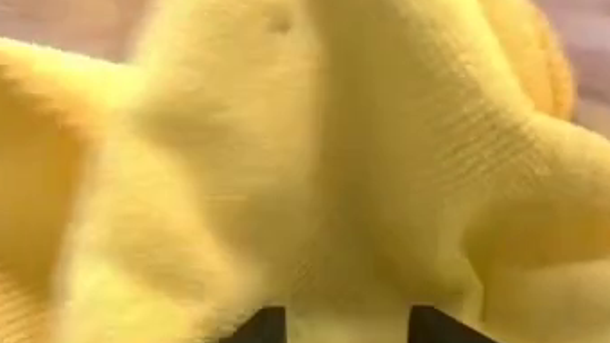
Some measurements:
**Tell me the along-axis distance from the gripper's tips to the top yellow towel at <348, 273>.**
About 1.1 centimeters, forward only.

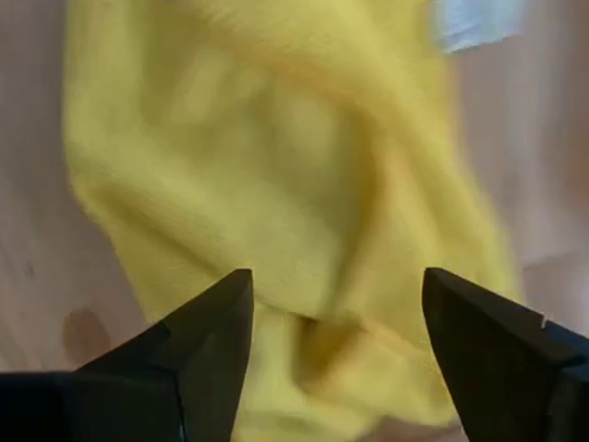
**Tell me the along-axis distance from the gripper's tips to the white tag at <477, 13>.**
About 7.8 centimeters, forward only.

